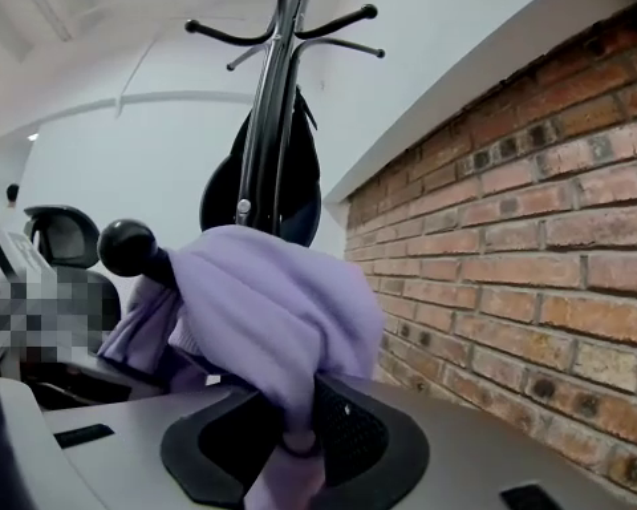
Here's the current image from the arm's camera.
[request] Estimate how far from the lens the spot at [345, 149] is. Reply in plain English.
[reply] Looks like 29 inches.
[request] Say which is more distant from the camera: the ball-tipped peg near [128, 246] or the spot at [466, 377]. Reply in plain English.
[reply] I think the spot at [466, 377].
[request] Give me the difference in range between the spot at [333, 231] and the spot at [420, 202], the first being farther. Reply in plain English.
[reply] By about 19 inches.
[request] Tell me the distance between the camera and the spot at [360, 118]. Reply in plain English.
[reply] That's 25 inches.
[request] Could you estimate how far the spot at [227, 144] is from the camera? Reply in plain English.
[reply] The camera is 42 inches from the spot at [227, 144].
[request] Can you tell how far the spot at [138, 178] is from the camera? Reply in plain English.
[reply] Roughly 35 inches from the viewpoint.
